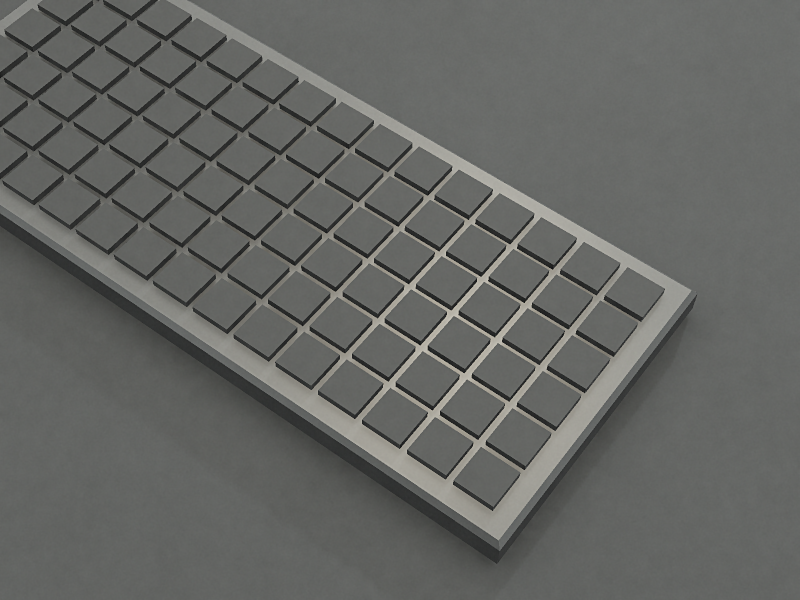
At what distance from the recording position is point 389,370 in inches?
19.46

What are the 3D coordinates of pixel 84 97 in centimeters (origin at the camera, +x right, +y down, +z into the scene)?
(-12.5, -8.0, 56.3)

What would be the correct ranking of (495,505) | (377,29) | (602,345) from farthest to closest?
(377,29) > (602,345) > (495,505)

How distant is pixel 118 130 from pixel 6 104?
4.6 cm

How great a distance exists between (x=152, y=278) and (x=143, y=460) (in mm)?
69

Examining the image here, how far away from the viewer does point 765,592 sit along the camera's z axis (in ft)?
1.540

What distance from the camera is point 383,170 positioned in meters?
0.550

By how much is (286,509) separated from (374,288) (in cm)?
8.7

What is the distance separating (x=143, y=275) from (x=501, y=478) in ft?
0.492

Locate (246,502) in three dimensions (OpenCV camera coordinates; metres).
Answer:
(-0.052, 0.069, 0.482)

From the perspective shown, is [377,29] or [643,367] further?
[377,29]

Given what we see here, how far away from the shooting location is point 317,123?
0.563 m

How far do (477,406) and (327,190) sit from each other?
0.108m

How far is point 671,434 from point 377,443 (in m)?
0.106

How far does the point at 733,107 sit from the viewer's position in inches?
23.41

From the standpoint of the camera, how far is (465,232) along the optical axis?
0.530 meters

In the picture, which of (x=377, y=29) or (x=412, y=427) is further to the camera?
(x=377, y=29)

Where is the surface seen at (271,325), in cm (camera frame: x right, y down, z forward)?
(-4.5, 0.9, 50.4)

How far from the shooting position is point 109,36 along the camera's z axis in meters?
0.585

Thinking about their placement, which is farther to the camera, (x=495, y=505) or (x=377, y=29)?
(x=377, y=29)

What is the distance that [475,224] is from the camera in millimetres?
537

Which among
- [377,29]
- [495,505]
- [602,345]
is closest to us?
[495,505]

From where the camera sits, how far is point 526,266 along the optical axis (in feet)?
1.713
